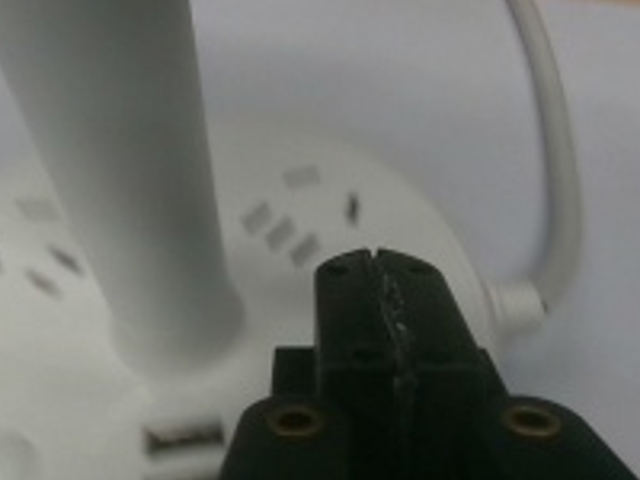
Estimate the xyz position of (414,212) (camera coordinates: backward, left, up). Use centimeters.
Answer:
(-14.4, -1.9, 0.5)

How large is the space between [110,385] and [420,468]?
6.3 centimetres

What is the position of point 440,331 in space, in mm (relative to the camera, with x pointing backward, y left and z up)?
(-84, -14, -11)

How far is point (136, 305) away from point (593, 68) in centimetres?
17.0

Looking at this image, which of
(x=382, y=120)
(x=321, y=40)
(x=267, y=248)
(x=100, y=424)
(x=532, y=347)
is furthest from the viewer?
(x=321, y=40)

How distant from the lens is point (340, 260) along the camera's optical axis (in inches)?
4.32

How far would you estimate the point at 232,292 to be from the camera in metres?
0.122

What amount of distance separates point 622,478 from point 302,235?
0.279 feet

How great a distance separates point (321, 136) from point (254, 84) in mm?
66

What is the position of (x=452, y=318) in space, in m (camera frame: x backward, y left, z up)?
(-0.087, -0.017, -0.010)

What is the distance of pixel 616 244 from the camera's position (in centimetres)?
17.6

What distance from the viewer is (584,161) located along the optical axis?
0.634 ft

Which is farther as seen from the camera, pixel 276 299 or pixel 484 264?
pixel 484 264

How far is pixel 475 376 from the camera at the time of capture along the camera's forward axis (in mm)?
77

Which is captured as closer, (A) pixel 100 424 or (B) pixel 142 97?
(B) pixel 142 97

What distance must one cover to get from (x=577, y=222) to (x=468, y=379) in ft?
0.365

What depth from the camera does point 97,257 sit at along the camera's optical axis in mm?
102

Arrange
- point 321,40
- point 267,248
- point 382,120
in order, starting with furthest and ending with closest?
point 321,40, point 382,120, point 267,248

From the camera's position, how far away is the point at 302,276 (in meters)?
0.133

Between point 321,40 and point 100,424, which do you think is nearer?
point 100,424

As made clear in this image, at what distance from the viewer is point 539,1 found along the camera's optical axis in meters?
0.242

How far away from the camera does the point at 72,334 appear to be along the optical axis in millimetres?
124
